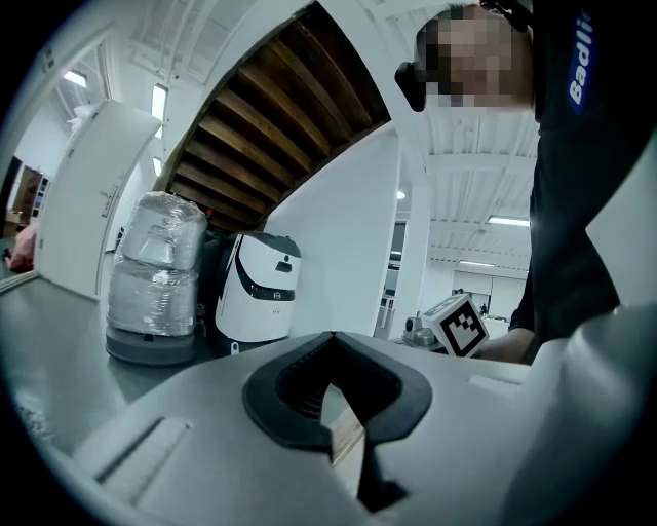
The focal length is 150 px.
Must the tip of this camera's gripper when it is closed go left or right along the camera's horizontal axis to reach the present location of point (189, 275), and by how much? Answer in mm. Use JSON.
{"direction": "left", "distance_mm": 897}

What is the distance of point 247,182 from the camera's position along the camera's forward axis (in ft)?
4.857

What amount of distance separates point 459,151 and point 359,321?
7.272 ft

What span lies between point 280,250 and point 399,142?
5.039ft

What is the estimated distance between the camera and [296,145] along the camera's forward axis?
4.479 feet

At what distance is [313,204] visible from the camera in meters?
1.658

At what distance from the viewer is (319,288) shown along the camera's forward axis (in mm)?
1337

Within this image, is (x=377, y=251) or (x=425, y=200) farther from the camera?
(x=425, y=200)

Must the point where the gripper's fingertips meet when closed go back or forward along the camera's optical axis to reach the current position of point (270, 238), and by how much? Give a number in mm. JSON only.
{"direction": "forward", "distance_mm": 1021}

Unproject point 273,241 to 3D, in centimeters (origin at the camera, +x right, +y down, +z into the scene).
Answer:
(-43.4, -10.4, 113.5)

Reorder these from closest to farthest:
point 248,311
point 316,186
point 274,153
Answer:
1. point 248,311
2. point 274,153
3. point 316,186

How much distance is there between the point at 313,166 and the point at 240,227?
134.7 cm

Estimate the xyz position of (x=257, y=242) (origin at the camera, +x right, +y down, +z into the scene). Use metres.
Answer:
(-0.541, -0.093, 1.076)

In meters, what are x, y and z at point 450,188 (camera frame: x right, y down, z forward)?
(1.922, -1.079, 2.013)

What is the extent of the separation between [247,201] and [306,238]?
93.3 cm

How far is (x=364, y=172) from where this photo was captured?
1.392 metres

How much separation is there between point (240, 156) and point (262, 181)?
0.379 meters

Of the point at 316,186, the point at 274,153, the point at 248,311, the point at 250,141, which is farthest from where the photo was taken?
the point at 316,186

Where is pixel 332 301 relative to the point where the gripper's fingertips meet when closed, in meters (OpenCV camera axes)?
(0.004, 0.325, 1.130)

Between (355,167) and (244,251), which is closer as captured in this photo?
(244,251)

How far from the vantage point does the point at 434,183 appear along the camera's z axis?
2.046 metres

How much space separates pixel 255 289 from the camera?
3.357 feet

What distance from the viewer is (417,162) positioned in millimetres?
1510

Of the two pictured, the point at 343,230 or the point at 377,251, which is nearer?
the point at 377,251

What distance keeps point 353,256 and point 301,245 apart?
0.624m

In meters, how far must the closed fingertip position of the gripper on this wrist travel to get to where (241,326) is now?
1.141

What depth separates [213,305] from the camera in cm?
109.4
